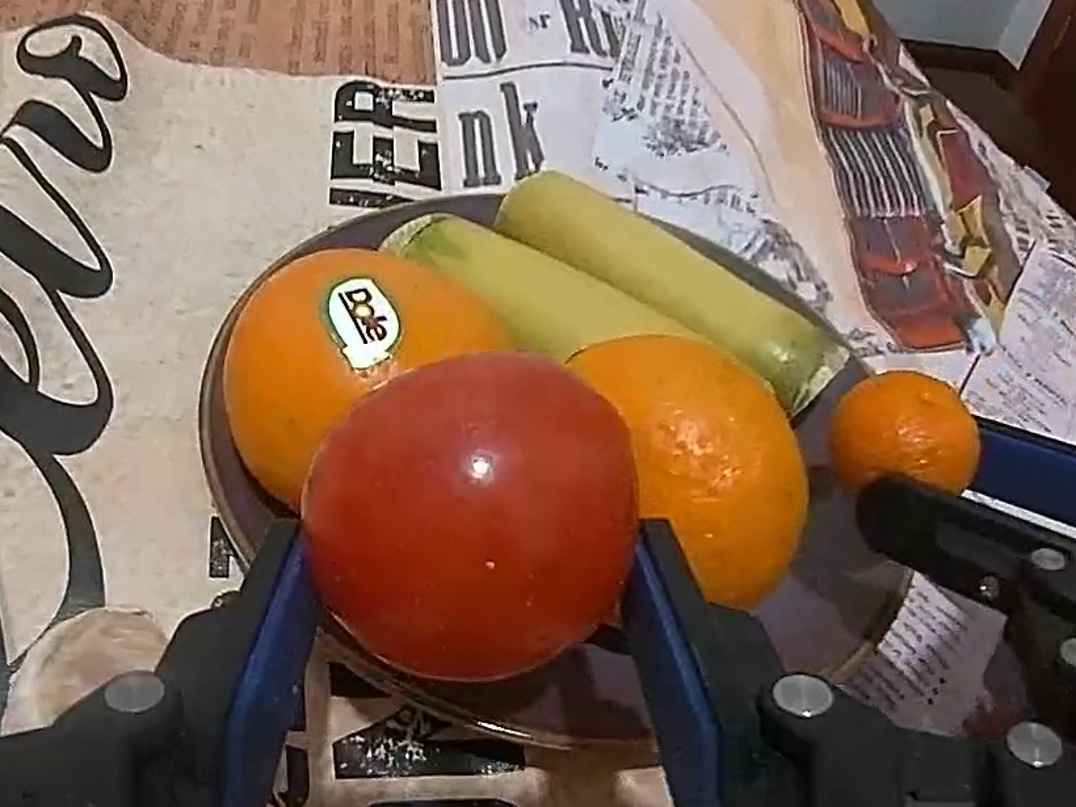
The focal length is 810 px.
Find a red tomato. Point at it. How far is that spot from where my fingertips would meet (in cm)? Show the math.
Where the fingertips would meet: pixel (474, 544), depth ~ 13.1 cm
Red tomato: pixel (470, 504), depth ~ 9.7 cm
Forward = object depth - fingertip depth = 9.7 - 13.1 = -3.4 cm
Right of the fingertips ~ 0.0 cm
Down from the fingertips ~ -1.4 cm
Distance = sqrt(forward**2 + right**2 + down**2) = sqrt((-3.4)**2 + 0.0**2 + (-1.4)**2) = 3.7 cm
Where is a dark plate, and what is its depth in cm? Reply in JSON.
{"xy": [827, 616], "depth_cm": 17.1}
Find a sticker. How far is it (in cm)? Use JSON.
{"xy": [360, 314], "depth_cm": 15.4}
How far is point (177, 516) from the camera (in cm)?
18.5
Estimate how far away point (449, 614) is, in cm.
9.9
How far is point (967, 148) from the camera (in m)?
0.36
